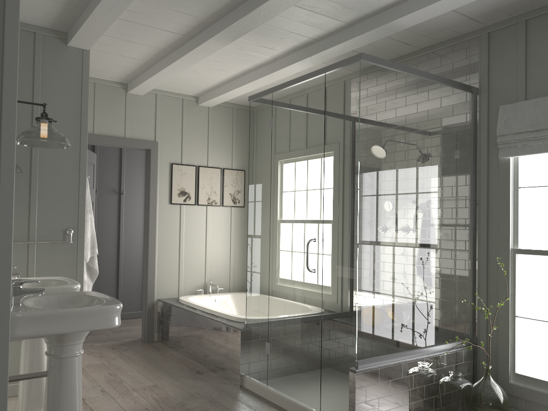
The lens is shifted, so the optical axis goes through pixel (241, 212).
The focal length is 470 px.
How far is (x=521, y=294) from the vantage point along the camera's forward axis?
3.21 metres

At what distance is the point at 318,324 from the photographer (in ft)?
10.2

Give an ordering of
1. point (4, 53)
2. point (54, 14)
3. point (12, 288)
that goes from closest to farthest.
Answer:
point (4, 53), point (12, 288), point (54, 14)

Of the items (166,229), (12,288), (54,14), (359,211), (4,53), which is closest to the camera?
(4,53)

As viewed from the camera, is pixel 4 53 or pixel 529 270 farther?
pixel 529 270

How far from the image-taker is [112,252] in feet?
20.6

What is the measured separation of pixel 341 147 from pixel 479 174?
1.22m

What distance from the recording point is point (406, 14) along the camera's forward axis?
121 inches

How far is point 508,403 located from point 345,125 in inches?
82.0

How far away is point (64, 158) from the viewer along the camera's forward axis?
12.2 ft

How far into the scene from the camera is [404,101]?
10.2 ft

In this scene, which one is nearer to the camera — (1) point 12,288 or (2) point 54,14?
(1) point 12,288

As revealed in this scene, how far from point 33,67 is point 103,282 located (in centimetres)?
331

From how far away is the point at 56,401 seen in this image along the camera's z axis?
2.33 meters

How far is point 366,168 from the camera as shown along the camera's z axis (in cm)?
290

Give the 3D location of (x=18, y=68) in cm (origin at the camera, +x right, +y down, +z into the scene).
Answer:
(-166, -108, 354)

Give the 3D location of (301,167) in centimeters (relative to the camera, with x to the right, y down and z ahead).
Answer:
(42, -32, 332)

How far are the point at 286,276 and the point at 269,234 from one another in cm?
37

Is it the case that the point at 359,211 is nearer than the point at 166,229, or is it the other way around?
the point at 359,211

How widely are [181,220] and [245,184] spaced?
3.24 feet

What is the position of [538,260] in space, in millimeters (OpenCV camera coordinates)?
(1969, 314, 3128)

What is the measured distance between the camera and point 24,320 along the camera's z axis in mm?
2075

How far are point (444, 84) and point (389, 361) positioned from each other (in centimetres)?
194
